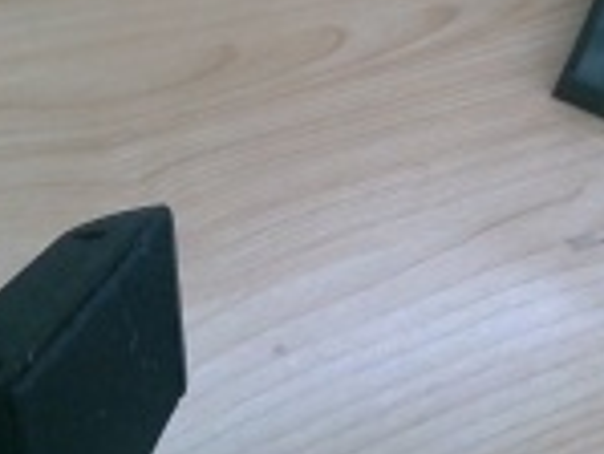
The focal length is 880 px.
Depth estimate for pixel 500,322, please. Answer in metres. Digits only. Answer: 0.262
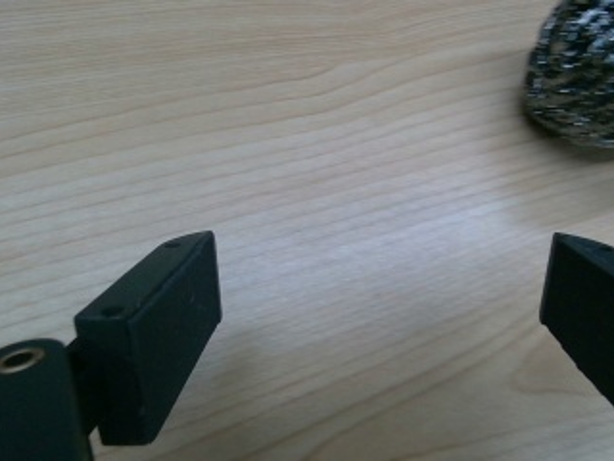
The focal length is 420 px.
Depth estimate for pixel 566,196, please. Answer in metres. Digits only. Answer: 0.140
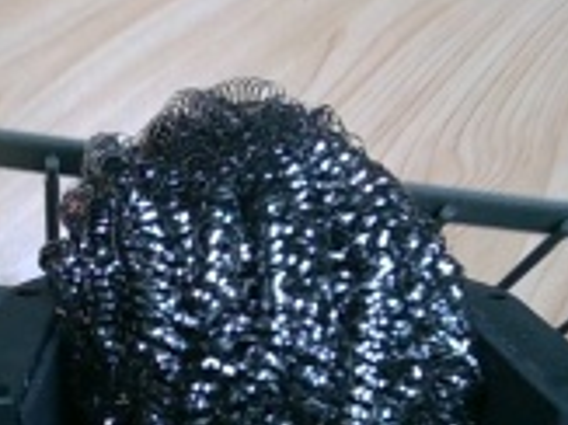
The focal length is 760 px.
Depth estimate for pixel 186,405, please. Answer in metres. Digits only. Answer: 0.073
